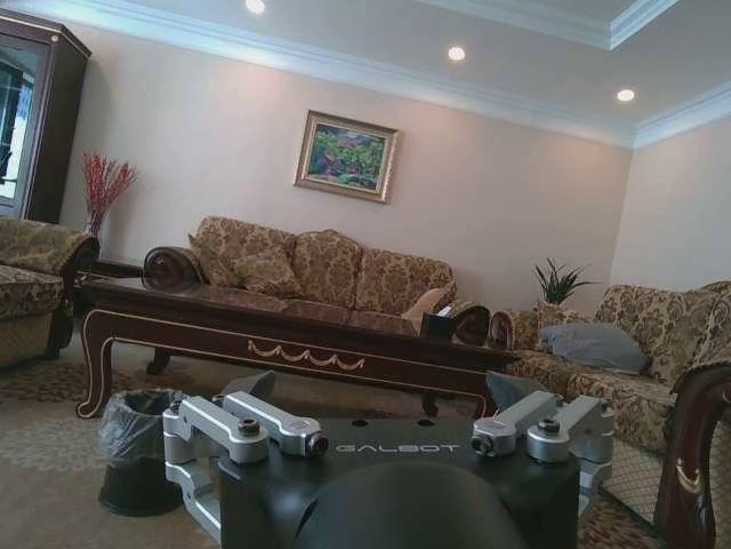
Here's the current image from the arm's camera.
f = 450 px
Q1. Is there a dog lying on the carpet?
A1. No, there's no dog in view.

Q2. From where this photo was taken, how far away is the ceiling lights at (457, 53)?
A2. Approx. 3.40 metres.

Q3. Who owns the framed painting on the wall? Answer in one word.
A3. Unknown

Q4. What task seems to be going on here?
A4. No clear task is under way; the gripper is open and empty, facing a living room.

